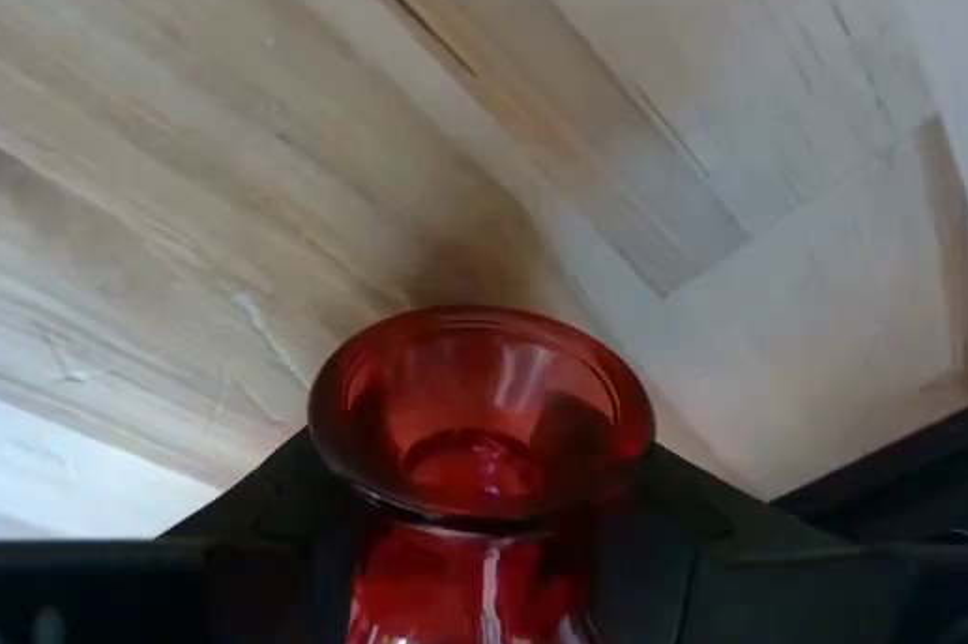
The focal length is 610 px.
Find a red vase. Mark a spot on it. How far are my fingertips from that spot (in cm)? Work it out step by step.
Where the fingertips would meet: at (470, 424), depth: about 11.0 cm
Red vase: at (482, 427), depth: about 9.9 cm
Forward = object depth - fingertip depth = 9.9 - 11.0 = -1.1 cm
Right of the fingertips: about 0.1 cm
Down from the fingertips: about -0.1 cm
Distance = sqrt(forward^2 + right^2 + down^2) = sqrt((-1.1)^2 + 0.1^2 + (-0.1)^2) = 1.1 cm
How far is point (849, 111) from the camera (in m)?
0.09
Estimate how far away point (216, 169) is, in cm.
8.1
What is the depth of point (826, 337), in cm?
11.7
